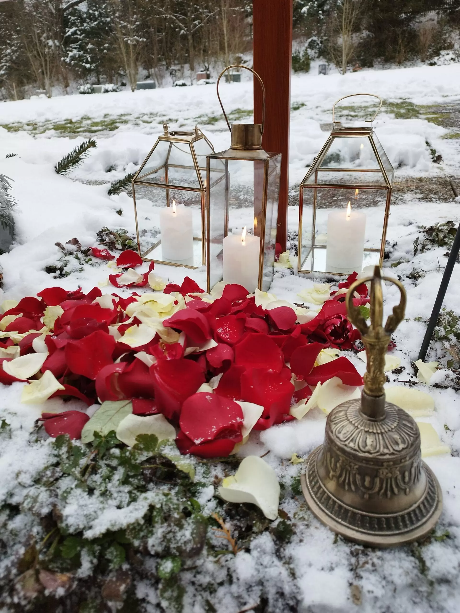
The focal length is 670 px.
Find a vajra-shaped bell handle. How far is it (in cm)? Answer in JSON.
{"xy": [376, 330], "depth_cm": 46.3}
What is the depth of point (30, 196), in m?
1.127
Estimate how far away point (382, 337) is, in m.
0.462
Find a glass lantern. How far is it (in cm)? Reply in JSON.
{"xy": [243, 207], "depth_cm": 84.5}
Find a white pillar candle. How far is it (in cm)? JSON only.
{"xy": [345, 241], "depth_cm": 88.1}
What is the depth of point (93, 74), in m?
1.140
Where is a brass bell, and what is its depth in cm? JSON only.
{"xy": [372, 452], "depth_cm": 48.0}
